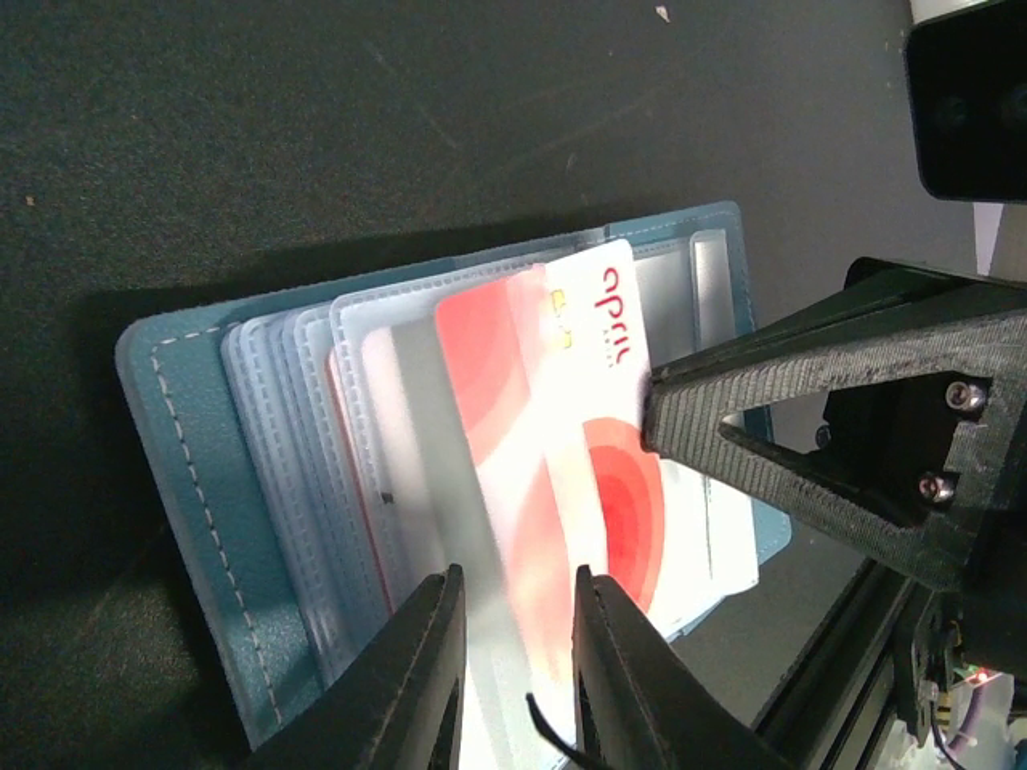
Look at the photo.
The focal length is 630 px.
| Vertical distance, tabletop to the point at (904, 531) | 5.7 cm |
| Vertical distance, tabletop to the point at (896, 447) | 5.3 cm |
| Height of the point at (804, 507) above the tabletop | 4.1 cm |
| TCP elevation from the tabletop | 2.4 cm |
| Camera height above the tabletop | 9.2 cm |
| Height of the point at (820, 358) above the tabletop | 4.7 cm |
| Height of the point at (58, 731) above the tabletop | 0.0 cm |
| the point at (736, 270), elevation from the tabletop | 1.8 cm |
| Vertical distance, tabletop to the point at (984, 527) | 7.0 cm |
